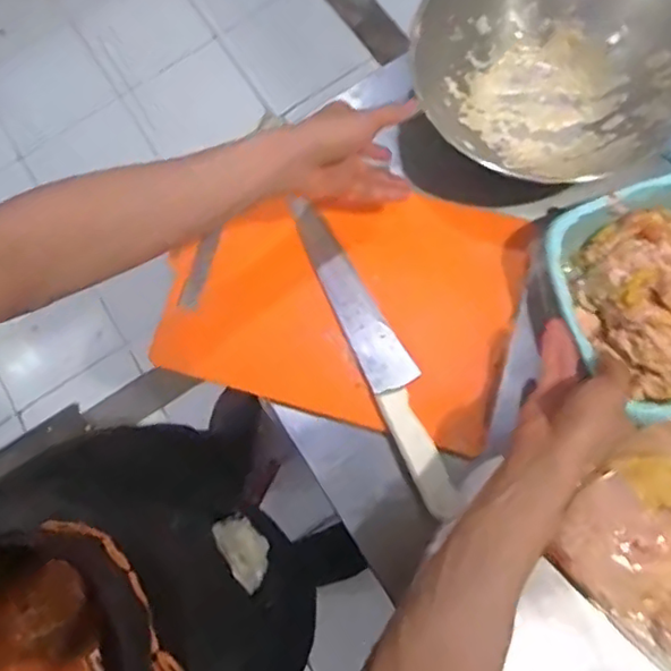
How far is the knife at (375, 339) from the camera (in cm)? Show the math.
Edges: (308, 201), (454, 514)
Actual size across the line of sight ≈ 34.0 cm
Size in pixels = √((454 - 308)² + (514 - 201)²) = 345 px
Focal length ≈ 680 px
Depth = focal length · actual size / size in pixels = 680 · 34.0 / 345 = 67.0 cm
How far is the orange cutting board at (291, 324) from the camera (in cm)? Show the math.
Edges: (169, 257), (507, 344)
Actual size across the line of sight ≈ 35.7 cm
Size in pixels = √((507 - 169)² + (344 - 257)²) = 349 px
Depth = focal length · actual size / size in pixels = 680 · 35.7 / 349 = 69.6 cm
